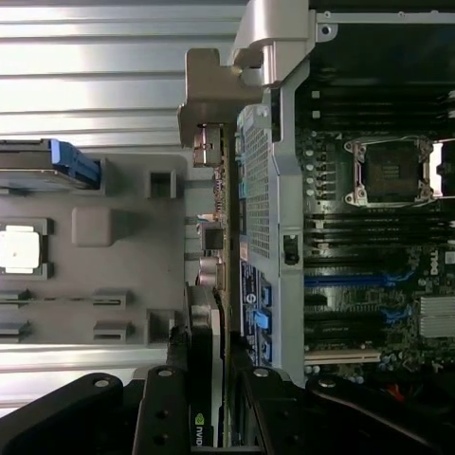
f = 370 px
the CPU socket at pixel column 391, row 165 distance to camera: 39.7 cm
the CPU socket at pixel column 391, row 165 measured width: 8.1 cm
